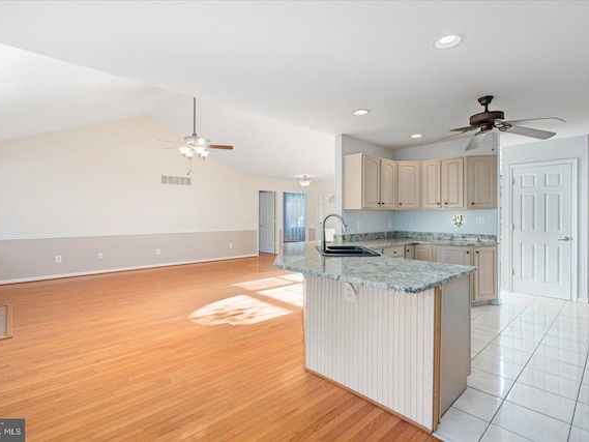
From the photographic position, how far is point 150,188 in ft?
22.3

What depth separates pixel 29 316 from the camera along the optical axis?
370cm

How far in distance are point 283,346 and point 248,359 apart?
0.41m

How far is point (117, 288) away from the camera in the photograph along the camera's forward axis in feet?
16.8

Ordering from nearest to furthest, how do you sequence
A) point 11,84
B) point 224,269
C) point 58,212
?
point 11,84, point 58,212, point 224,269

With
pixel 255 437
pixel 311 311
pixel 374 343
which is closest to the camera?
pixel 255 437

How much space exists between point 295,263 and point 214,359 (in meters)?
1.24

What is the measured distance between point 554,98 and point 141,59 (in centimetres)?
360

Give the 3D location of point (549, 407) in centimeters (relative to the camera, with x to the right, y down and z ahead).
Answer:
(165, 121, 209)

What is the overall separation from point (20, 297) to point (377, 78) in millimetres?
5532

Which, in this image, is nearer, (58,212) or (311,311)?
(311,311)

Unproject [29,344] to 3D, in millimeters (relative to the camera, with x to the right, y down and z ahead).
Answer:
(-2567, 1191, 2941)

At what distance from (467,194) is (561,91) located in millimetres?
1738

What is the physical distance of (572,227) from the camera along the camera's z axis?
4.60 m

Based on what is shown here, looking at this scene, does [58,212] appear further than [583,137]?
Yes

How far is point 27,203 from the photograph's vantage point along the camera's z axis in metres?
5.33

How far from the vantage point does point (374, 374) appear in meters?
2.09

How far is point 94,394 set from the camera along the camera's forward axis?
7.02 feet

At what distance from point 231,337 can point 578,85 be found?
3.85m

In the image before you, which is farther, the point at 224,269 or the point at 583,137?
the point at 224,269

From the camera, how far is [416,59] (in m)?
2.19

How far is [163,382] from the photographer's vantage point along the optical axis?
2.32 meters

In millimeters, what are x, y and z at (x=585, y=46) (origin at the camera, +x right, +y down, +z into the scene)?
(1834, -1106, 2036)
